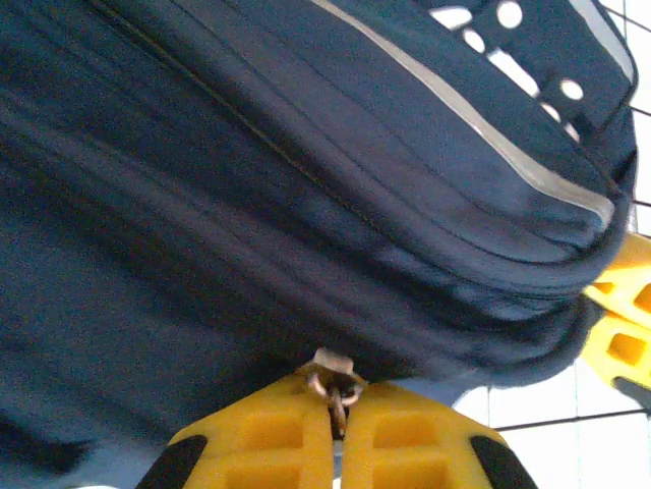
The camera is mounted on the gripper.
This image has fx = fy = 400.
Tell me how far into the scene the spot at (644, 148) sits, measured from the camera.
roughly 41.6 centimetres
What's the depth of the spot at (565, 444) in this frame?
roughly 32.6 centimetres
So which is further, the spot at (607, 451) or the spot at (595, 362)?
the spot at (607, 451)
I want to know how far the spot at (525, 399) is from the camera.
roughly 31.3 centimetres
